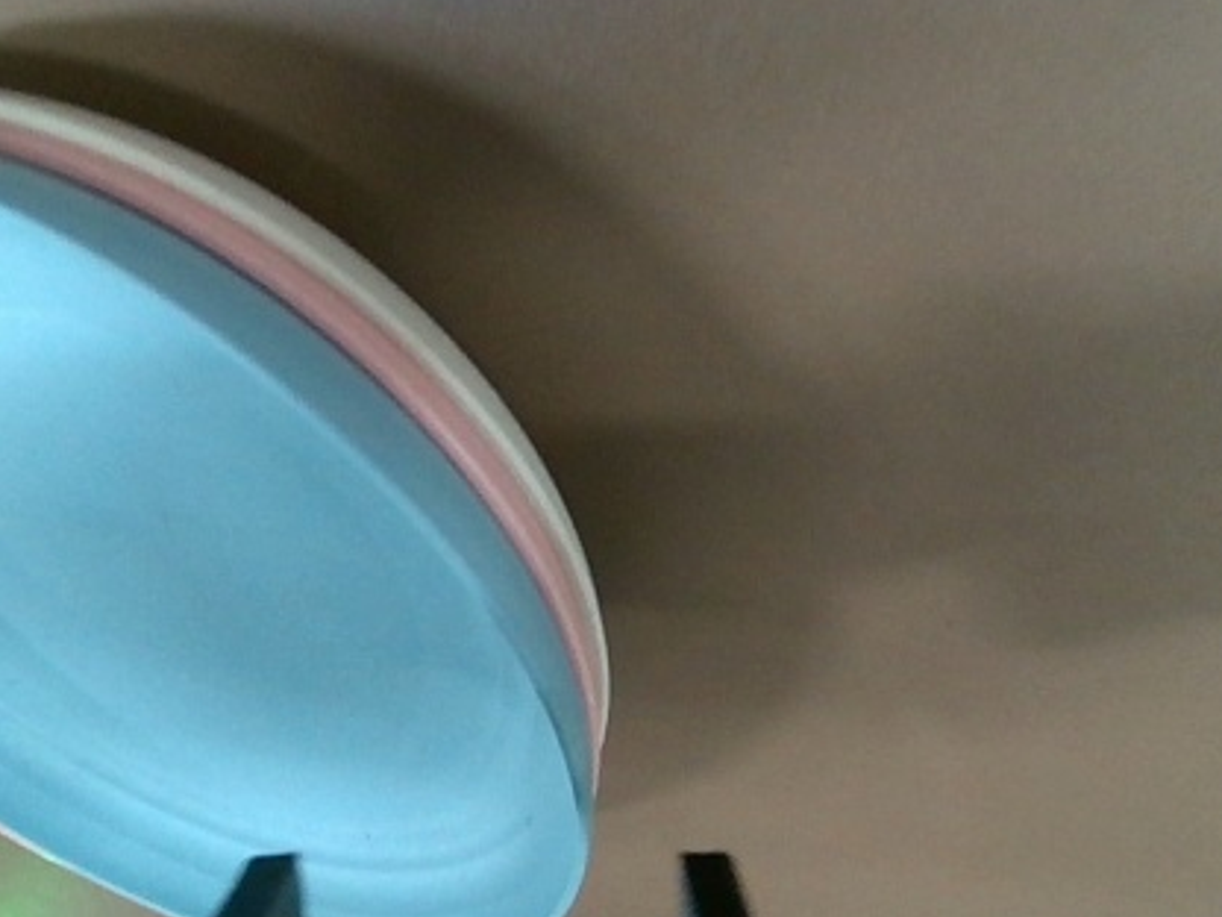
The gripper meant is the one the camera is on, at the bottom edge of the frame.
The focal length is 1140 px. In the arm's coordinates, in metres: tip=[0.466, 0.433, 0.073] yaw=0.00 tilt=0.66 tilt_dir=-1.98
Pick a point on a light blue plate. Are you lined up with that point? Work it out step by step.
Light blue plate: pixel (36, 483)
Where the gripper would land if lowered straight down: (623, 553)
Error right in the picture ≈ -0.118 m
Error up in the picture ≈ 0.002 m
Picture right, in the arm's axes = (cos(yaw), sin(yaw)) = (cos(0.00), sin(0.00)) = (1.000, 0.000)
Picture up, in the arm's axes = (-sin(yaw), cos(yaw)) = (0.000, 1.000)
Move = error right × picture right + error up × picture up = -0.118 × (1.000, 0.000) + 0.002 × (0.000, 1.000) = (-0.118, 0.002) m
Goal = tip + move = (0.466, 0.433) + (-0.118, 0.002) = (0.348, 0.435) m
Distance to move = √((-0.118)² + 0.002²) = 0.118 m
Lined up (within 0.02 m)? 0.118 ≥ 0.02, so no
